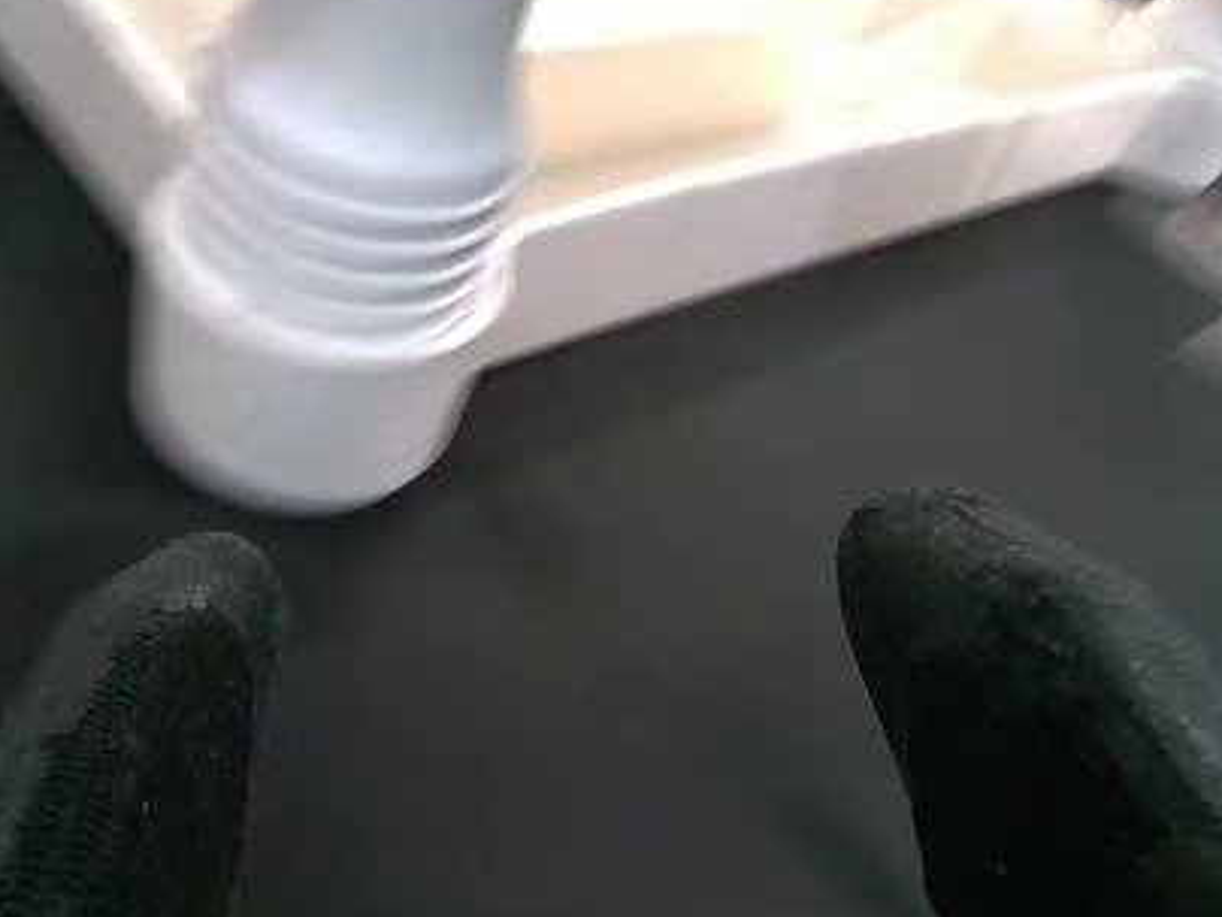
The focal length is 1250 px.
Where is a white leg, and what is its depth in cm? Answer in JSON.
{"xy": [325, 255], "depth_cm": 17.9}
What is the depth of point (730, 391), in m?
0.277
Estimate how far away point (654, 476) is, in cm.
24.9
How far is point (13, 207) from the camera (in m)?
0.244
